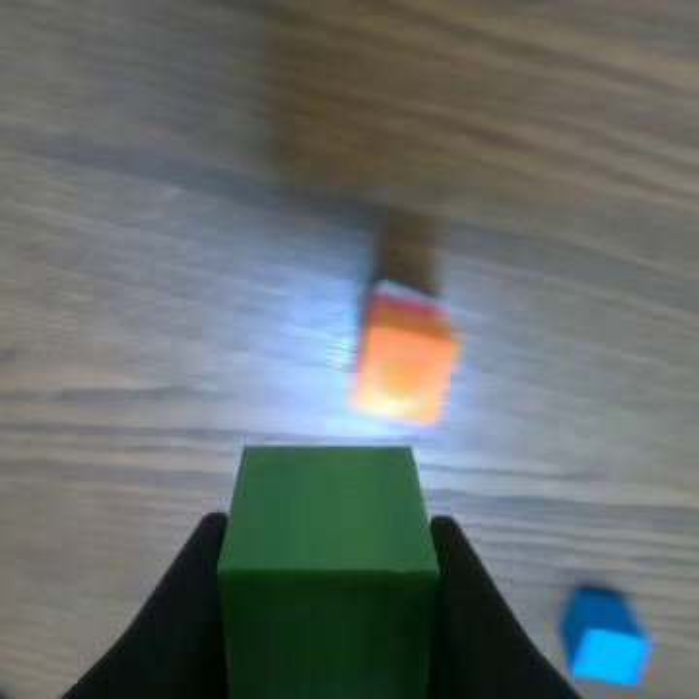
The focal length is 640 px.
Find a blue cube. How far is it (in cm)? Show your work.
Position in the image: (602, 635)
Edges: (559, 627), (649, 642)
Size in the image = sqrt((649 - 559)^2 + (642 - 627)^2) = 91 px
True size: about 3.7 cm
Depth = focal length * true size / size in the image = 640 * 3.7 / 91 = 26.0 cm
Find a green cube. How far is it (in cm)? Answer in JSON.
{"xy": [327, 509], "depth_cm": 8.6}
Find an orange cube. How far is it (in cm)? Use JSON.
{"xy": [399, 358], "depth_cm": 21.9}
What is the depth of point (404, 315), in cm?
22.9
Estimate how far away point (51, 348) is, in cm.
27.3
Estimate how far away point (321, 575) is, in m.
0.077
